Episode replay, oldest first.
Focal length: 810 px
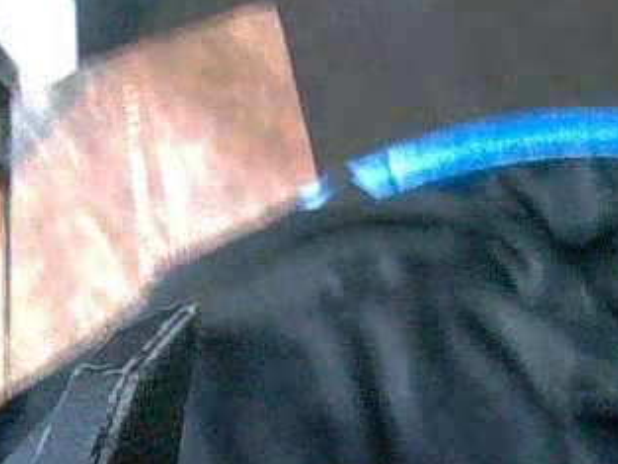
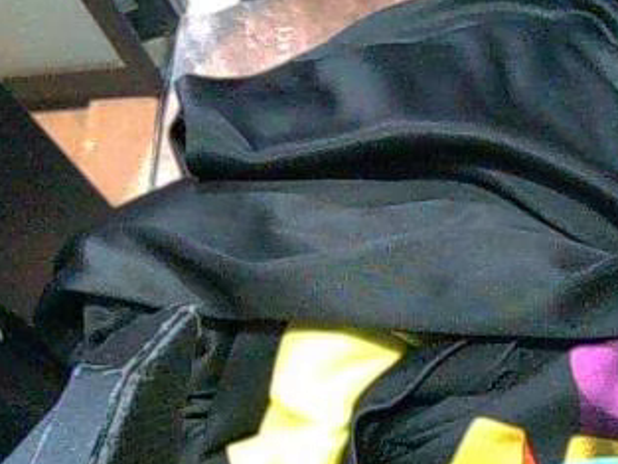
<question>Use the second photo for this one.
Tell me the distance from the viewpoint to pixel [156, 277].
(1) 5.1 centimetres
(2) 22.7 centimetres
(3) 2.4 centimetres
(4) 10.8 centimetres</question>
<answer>(2) 22.7 centimetres</answer>
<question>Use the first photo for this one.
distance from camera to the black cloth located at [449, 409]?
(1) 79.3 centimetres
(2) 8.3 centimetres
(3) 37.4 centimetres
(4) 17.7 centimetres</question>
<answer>(4) 17.7 centimetres</answer>
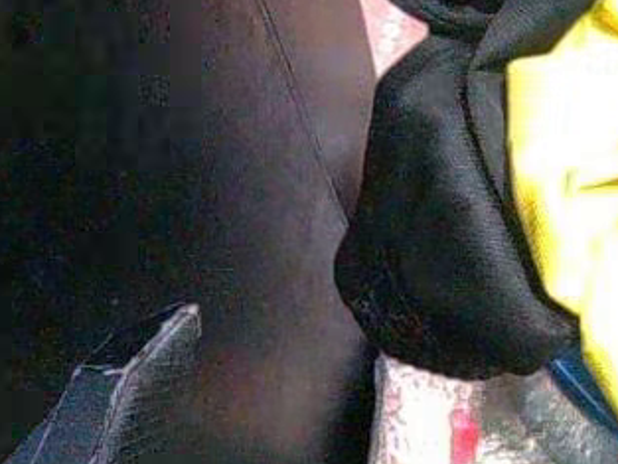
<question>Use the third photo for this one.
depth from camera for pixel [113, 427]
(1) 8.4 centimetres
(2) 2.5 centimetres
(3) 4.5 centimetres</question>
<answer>(1) 8.4 centimetres</answer>
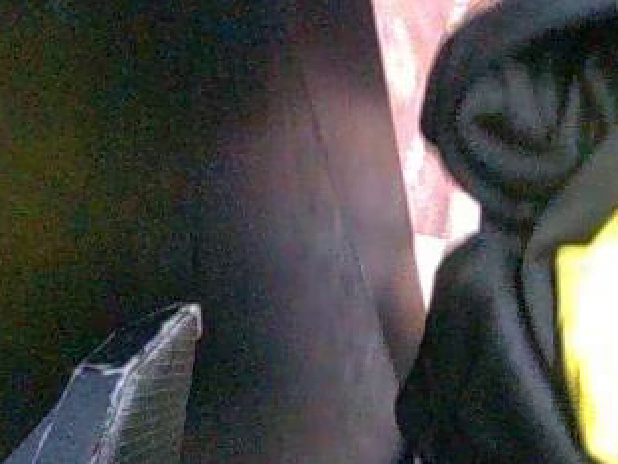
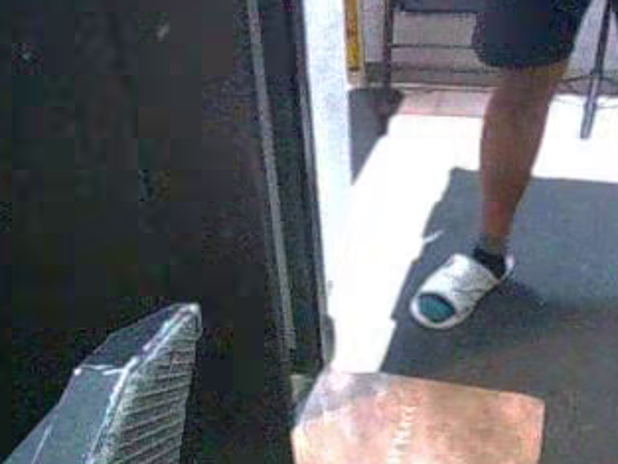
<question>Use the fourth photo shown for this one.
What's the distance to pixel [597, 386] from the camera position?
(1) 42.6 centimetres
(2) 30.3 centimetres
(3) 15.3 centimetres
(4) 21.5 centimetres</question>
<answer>(4) 21.5 centimetres</answer>
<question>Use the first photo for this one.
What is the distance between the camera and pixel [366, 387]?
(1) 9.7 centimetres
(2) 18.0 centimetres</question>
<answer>(2) 18.0 centimetres</answer>
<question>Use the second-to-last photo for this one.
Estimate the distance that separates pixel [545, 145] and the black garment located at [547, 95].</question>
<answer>1.5 centimetres</answer>
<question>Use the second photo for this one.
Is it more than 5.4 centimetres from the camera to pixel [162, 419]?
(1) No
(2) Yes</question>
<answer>(2) Yes</answer>
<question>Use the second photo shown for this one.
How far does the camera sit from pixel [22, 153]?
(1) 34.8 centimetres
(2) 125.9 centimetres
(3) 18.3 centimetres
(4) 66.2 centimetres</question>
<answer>(1) 34.8 centimetres</answer>
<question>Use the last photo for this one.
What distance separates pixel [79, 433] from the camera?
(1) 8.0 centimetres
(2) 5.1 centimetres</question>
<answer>(1) 8.0 centimetres</answer>
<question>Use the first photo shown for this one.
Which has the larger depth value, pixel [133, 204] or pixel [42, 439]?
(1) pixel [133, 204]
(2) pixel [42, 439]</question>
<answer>(1) pixel [133, 204]</answer>
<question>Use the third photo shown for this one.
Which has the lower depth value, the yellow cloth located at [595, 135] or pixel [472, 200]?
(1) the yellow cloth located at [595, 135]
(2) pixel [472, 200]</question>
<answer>(1) the yellow cloth located at [595, 135]</answer>
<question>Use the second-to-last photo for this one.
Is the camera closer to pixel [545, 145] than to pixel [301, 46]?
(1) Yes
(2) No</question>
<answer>(1) Yes</answer>
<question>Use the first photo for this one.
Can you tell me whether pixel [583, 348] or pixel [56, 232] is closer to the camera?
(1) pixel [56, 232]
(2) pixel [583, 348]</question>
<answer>(2) pixel [583, 348]</answer>
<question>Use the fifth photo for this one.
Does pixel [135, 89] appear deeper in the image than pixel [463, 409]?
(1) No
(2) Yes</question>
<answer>(1) No</answer>
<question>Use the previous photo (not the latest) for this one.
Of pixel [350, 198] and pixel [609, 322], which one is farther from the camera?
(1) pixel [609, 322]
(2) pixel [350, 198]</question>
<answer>(2) pixel [350, 198]</answer>
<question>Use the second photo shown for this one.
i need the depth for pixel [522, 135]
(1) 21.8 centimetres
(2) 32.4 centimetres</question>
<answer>(1) 21.8 centimetres</answer>
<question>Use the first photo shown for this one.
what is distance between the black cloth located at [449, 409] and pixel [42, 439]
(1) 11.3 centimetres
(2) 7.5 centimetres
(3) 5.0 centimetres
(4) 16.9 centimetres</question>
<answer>(1) 11.3 centimetres</answer>
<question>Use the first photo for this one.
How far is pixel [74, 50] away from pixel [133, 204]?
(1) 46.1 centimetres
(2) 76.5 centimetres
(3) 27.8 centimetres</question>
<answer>(3) 27.8 centimetres</answer>
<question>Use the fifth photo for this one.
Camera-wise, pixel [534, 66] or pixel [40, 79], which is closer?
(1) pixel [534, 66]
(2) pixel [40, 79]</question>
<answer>(2) pixel [40, 79]</answer>
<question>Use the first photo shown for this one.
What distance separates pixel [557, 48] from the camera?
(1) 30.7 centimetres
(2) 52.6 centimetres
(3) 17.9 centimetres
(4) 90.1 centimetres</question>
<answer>(4) 90.1 centimetres</answer>
